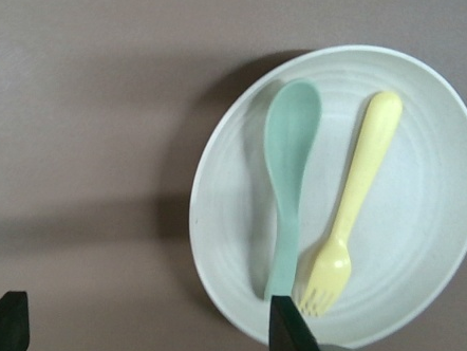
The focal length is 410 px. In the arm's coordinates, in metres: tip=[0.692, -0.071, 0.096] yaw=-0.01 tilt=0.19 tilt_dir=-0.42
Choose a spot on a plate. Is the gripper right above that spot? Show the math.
Plate: at (419, 214)
Spot straight below the gripper: (132, 237)
Offset right in the picture ≈ 0.205 m
Offset up in the picture ≈ 0.001 m
Picture right, in the arm's axes = (cos(yaw), sin(yaw)) = (cos(-0.01), sin(-0.01)) = (1.000, -0.010)
Picture up, in the arm's axes = (-sin(yaw), cos(yaw)) = (0.010, 1.000)
Move = offset right * picture right + offset up * picture up = 0.205 * (1.000, -0.010) + 0.001 * (0.010, 1.000) = (0.205, -0.001) m
New position = tip + move = (0.692, -0.071) + (0.205, -0.001) = (0.897, -0.072) m
Distance to move = sqrt(0.205^2 + (-0.001)^2) = 0.205 m
Lined up (within 0.02 m)? 0.205 >= 0.02, so no
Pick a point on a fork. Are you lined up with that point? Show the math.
Fork: at (331, 274)
Spot straight below the gripper: (132, 237)
Offset right in the picture ≈ 0.132 m
Offset up in the picture ≈ -0.034 m
Picture right, in the arm's axes = (cos(yaw), sin(yaw)) = (cos(-0.01), sin(-0.01)) = (1.000, -0.010)
Picture up, in the arm's axes = (-sin(yaw), cos(yaw)) = (0.010, 1.000)
Move = offset right * picture right + offset up * picture up = 0.132 * (1.000, -0.010) + (-0.034) * (0.010, 1.000) = (0.132, -0.035) m
New position = tip + move = (0.692, -0.071) + (0.132, -0.035) = (0.824, -0.106) m
Distance to move = sqrt(0.132^2 + (-0.035)^2) = 0.137 m
Lined up (within 0.02 m)? 0.137 >= 0.02, so no
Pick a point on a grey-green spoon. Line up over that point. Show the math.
Grey-green spoon: at (293, 116)
Spot straight below the gripper: (132, 237)
Offset right in the picture ≈ 0.096 m
Offset up in the picture ≈ 0.074 m
Picture right, in the arm's axes = (cos(yaw), sin(yaw)) = (cos(-0.01), sin(-0.01)) = (1.000, -0.010)
Picture up, in the arm's axes = (-sin(yaw), cos(yaw)) = (0.010, 1.000)
Move = offset right * picture right + offset up * picture up = 0.096 * (1.000, -0.010) + 0.074 * (0.010, 1.000) = (0.097, 0.073) m
New position = tip + move = (0.692, -0.071) + (0.097, 0.073) = (0.789, 0.002) m
Distance to move = sqrt(0.097^2 + 0.073^2) = 0.121 m
Lined up before the move (within 0.02 m)? 0.121 >= 0.02, so no
